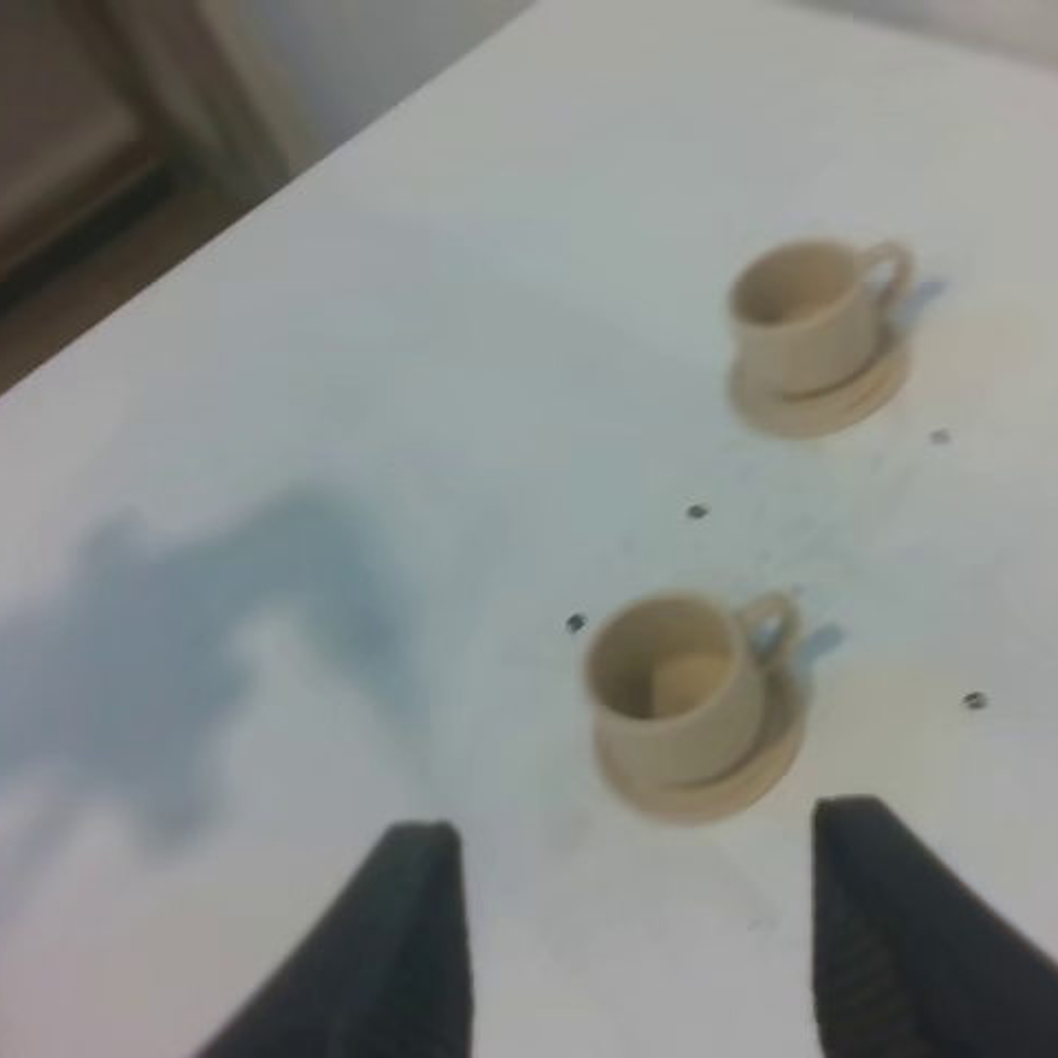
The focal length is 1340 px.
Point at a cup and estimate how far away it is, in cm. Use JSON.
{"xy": [807, 318], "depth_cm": 55.2}
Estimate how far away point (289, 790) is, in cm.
50.3
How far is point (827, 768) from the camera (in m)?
0.43
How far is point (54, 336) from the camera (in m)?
2.02
